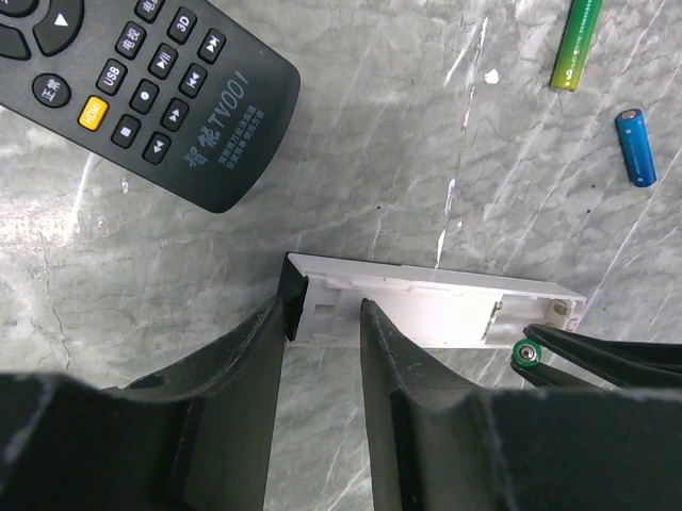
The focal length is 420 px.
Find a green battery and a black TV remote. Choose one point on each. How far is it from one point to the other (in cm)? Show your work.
Green battery: pixel (583, 15), depth: about 16.5 cm
Black TV remote: pixel (160, 85), depth: about 10.3 cm
Difference across the image: about 15.2 cm
Depth difference = 16.5 - 10.3 = 6.2 cm
Total distance = sqrt(difference across the image^2 + depth difference^2) = sqrt(15.2^2 + 6.2^2) = 16.4 cm
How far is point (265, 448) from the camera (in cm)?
11.5
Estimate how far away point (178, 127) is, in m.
0.106
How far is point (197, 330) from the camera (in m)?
0.154
